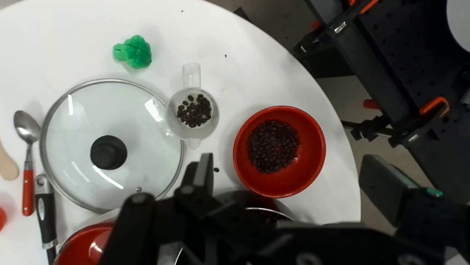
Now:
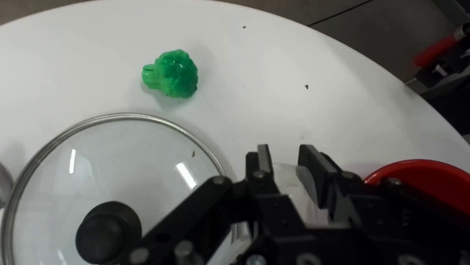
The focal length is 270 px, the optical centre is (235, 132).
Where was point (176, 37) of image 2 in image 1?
[133, 19]
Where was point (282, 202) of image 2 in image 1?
on the gripper
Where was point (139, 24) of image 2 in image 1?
[104, 9]
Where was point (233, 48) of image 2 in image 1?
[174, 28]
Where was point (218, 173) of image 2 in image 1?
[170, 114]
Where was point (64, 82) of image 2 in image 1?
[56, 55]
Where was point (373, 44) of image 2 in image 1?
out of view
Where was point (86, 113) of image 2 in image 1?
[77, 78]
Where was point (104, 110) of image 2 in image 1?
[90, 75]
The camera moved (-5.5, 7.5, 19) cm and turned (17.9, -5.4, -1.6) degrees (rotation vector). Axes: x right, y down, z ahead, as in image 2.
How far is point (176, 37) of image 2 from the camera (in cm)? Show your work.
Match in image 1: (133, 19)
Lens distortion: small
With the camera's turn undone = (133, 19) rotated by (-17.9, 5.4, 1.6) degrees = (169, 109)
Parallax in y = 109 − 37 = 72 px
Pixels from centre = 109 − 132 = -23 px
Depth = (focal length × move down − pixels from centre × move ahead) / parallax = (270 × 7.5 − (-23) × 19) / 72 = (2025 − (-437)) / 72 = 2462 / 72 = 34.2 cm
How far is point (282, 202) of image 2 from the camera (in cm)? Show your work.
Match in image 1: it moves with the camera, so can't triangulate
Depth ≈ 10.1 cm
